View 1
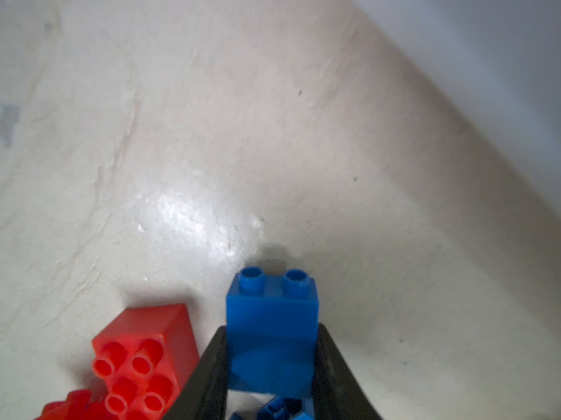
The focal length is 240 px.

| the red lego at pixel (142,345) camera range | 9 cm |
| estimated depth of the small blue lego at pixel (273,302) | 8 cm |
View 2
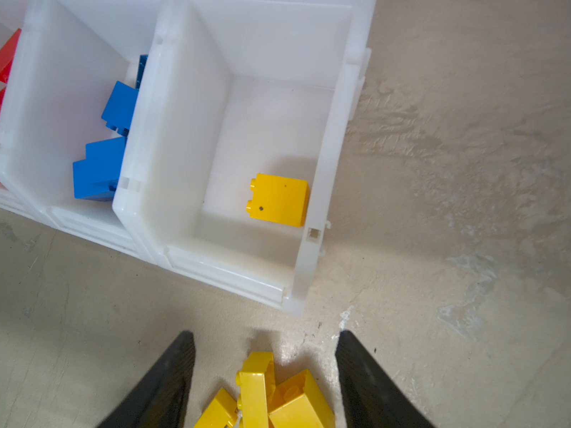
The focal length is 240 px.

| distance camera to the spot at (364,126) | 20 cm |
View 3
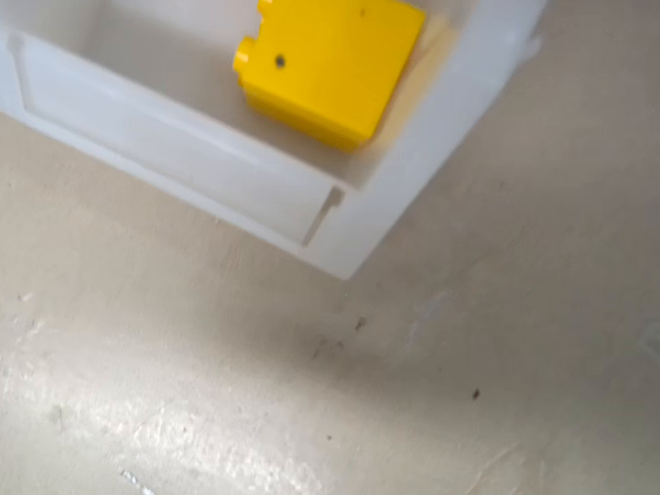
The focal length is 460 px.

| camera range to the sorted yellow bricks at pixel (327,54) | 13 cm |
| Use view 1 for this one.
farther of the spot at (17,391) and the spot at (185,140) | the spot at (17,391) |
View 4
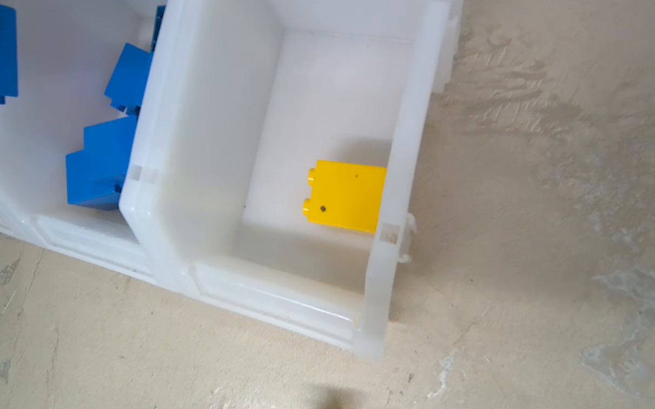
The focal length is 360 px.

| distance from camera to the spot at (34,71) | 22 cm |
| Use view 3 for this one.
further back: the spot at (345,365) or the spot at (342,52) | the spot at (345,365) |
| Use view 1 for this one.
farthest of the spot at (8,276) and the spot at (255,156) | the spot at (8,276) |
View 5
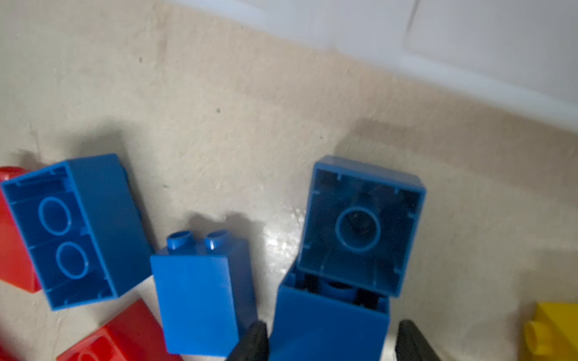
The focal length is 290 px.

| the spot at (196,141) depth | 12 cm |
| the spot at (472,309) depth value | 10 cm |
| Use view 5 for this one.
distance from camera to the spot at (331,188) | 9 cm |
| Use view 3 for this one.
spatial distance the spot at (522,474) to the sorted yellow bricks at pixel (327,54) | 14 cm |
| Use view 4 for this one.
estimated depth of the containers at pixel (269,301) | 19 cm |
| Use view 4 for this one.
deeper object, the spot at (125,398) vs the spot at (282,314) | the spot at (125,398) |
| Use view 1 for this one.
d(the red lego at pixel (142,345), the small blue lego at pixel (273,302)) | 6 cm |
